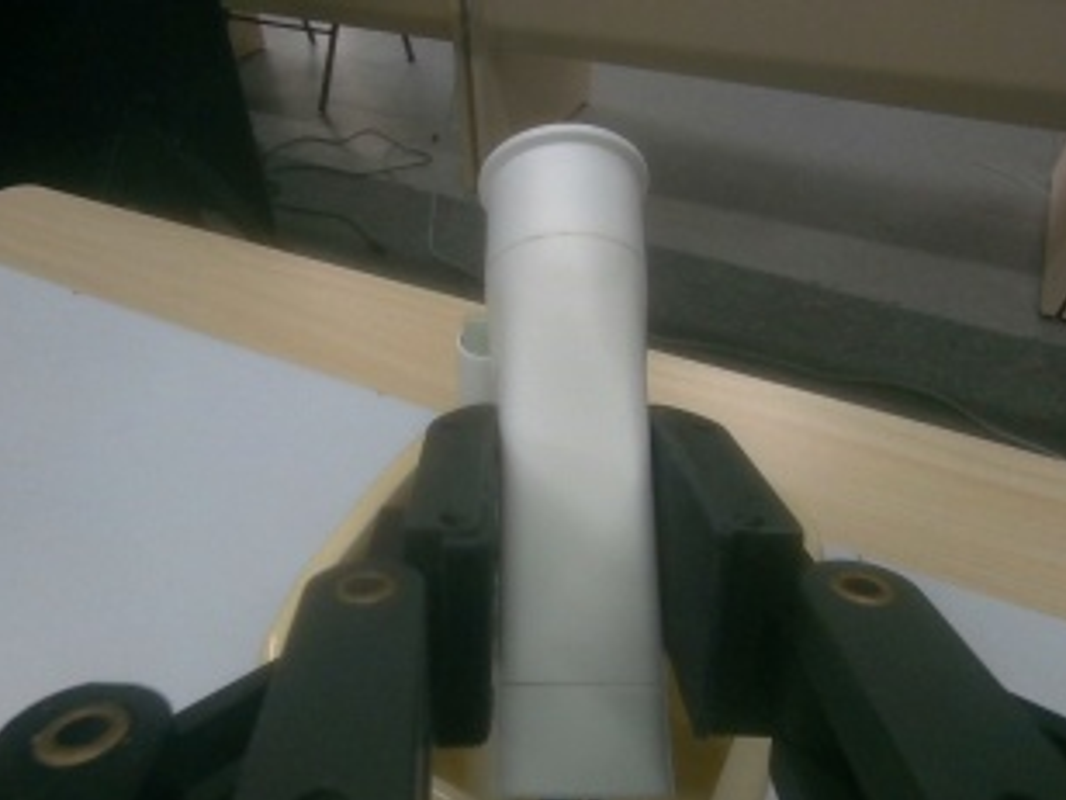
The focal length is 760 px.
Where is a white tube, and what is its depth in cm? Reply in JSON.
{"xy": [579, 690], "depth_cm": 8.5}
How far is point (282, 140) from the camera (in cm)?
209.8
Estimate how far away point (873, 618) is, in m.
0.065
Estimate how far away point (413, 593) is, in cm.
6.9
